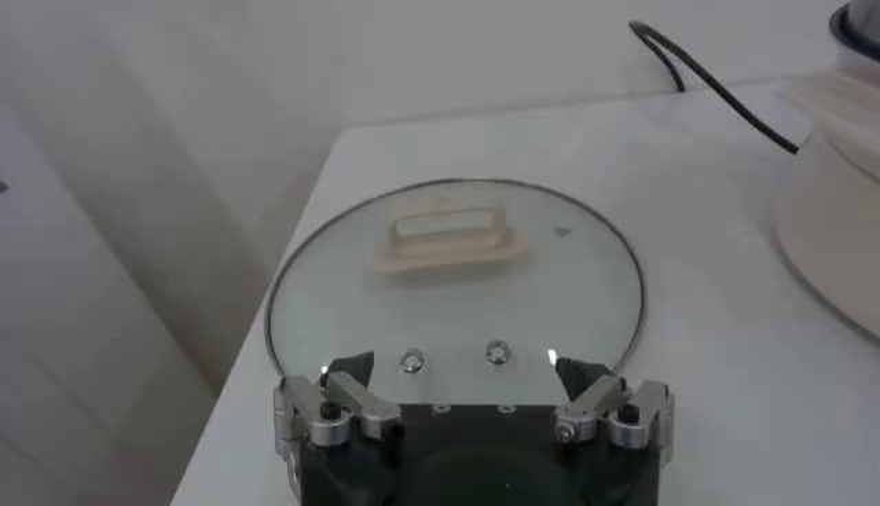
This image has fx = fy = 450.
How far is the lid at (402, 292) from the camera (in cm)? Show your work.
Physical size: about 27.8 cm
Edges: (271, 292), (642, 292)
Apparent size = 642 - 271 = 371 px
Distance from the camera = focal length * physical size / apparent size = 450 * 27.8 / 371 = 33.7 cm
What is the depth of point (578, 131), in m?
0.528
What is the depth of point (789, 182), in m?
0.334
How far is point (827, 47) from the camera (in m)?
0.557
